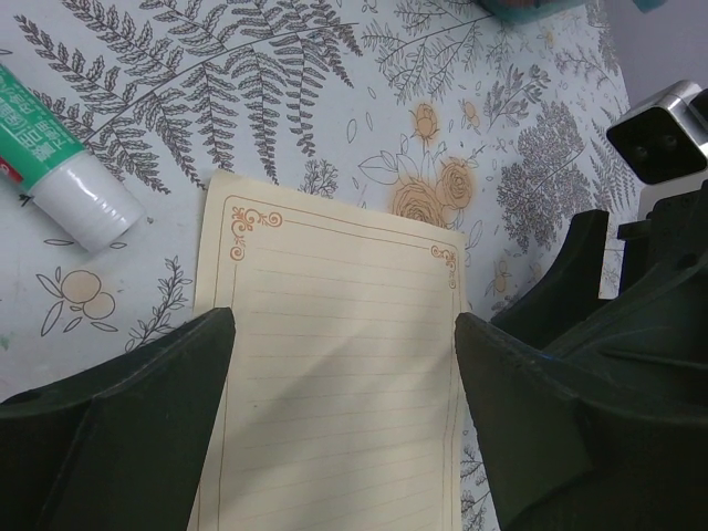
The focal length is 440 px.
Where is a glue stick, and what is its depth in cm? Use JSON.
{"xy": [70, 185], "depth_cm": 11.1}
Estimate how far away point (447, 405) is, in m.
0.224
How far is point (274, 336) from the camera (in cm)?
16.5
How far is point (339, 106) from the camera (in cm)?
19.6
